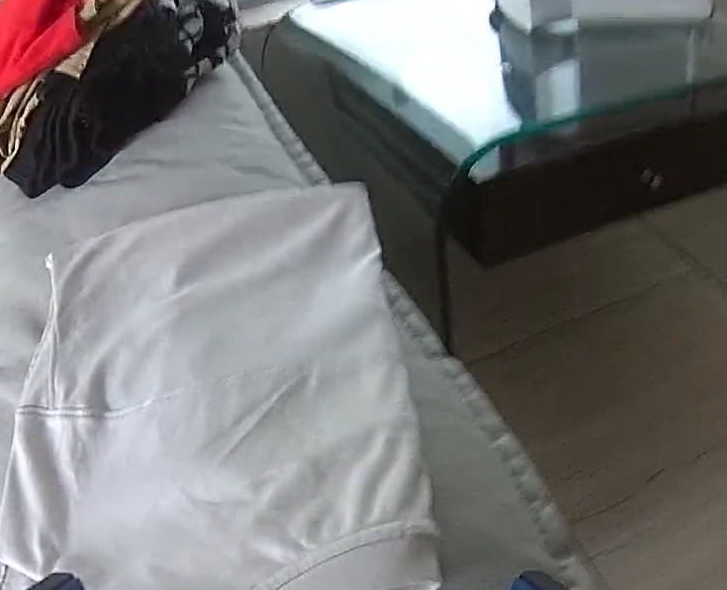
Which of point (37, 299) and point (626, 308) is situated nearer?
point (37, 299)

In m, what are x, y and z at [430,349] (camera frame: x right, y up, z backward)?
(0.035, -0.028, -0.392)

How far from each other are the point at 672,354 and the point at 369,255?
0.64 meters

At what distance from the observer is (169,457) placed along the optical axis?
0.33m

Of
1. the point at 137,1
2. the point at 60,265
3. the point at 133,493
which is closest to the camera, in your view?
the point at 133,493

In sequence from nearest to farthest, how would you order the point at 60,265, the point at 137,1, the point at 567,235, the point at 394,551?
the point at 394,551 < the point at 60,265 < the point at 137,1 < the point at 567,235

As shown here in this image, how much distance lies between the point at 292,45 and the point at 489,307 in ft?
1.43

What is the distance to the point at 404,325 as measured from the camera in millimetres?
400

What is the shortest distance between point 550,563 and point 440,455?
6.9 cm

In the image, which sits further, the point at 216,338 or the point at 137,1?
the point at 137,1

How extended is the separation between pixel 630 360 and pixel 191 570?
0.76 m

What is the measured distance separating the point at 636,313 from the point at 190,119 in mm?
665

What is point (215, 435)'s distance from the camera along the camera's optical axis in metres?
0.33

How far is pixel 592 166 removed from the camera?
2.174ft

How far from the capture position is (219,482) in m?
0.31

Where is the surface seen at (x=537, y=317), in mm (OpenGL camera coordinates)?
(237, -27, -997)

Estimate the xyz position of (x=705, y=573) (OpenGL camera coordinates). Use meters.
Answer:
(0.364, -0.276, -0.682)

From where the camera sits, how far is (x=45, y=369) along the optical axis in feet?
1.30

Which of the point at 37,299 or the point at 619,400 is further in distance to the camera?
the point at 619,400

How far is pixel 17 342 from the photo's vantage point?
0.47 m

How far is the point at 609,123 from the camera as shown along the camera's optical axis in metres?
0.64

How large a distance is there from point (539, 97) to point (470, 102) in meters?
0.06

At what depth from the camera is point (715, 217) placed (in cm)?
105.5
